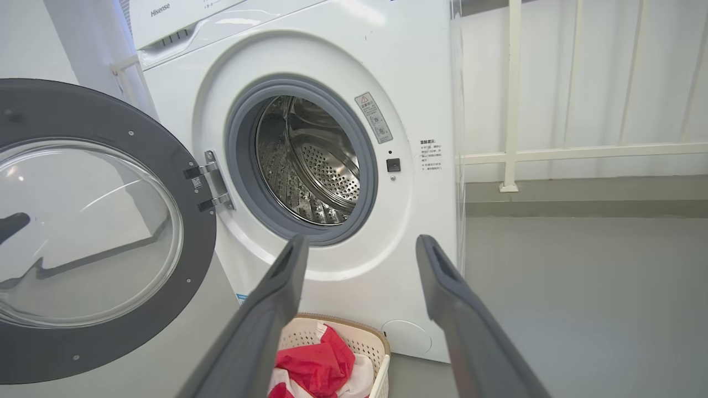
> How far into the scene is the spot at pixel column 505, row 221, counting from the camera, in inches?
Looks like 38.5 in.
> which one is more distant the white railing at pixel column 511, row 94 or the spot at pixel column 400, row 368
That would be the white railing at pixel column 511, row 94.
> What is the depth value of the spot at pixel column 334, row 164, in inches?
It's 32.1 in away.
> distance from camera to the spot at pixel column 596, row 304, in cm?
That's 61.1 cm.
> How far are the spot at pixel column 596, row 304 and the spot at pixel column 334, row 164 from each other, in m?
I'd say 0.742 m.
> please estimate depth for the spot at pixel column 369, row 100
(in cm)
Around 39.4 cm.
